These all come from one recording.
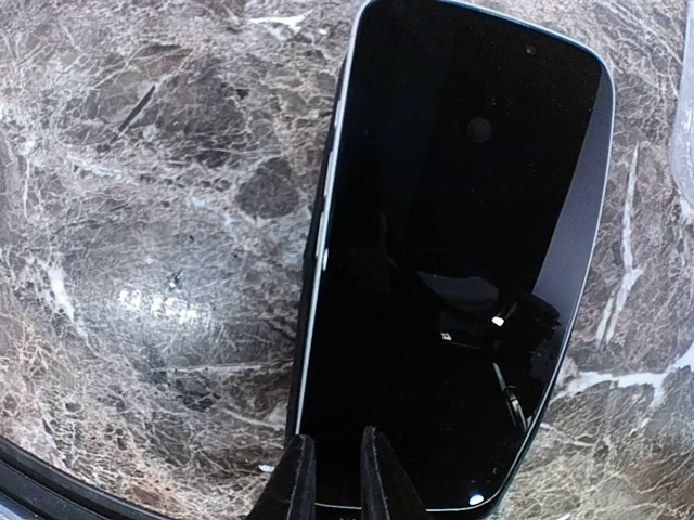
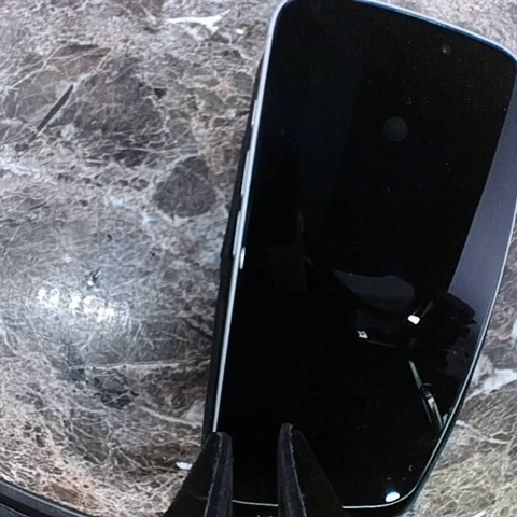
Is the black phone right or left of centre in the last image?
Right.
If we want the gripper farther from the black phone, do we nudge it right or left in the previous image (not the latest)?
Left.
